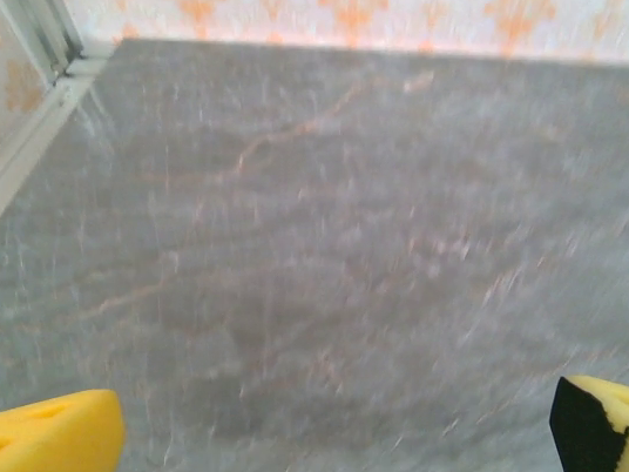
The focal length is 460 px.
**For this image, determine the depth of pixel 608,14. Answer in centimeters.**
37.0 cm

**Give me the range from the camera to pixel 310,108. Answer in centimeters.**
36.4 cm

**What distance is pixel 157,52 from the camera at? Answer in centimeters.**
41.9 cm

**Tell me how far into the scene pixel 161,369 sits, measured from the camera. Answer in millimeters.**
239 mm

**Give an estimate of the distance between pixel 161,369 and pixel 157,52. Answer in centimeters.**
30.3 cm

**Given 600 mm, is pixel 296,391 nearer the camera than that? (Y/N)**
Y

